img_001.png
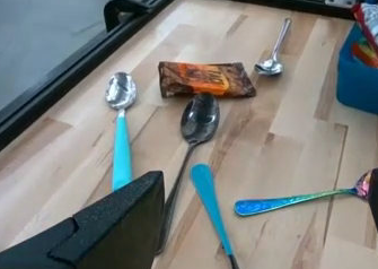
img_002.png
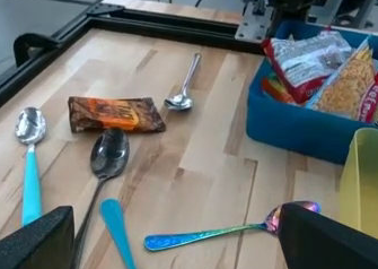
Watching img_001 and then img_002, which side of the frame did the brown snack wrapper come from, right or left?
Right.
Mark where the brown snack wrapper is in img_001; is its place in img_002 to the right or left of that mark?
Left.
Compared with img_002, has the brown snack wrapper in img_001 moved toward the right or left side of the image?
Right.
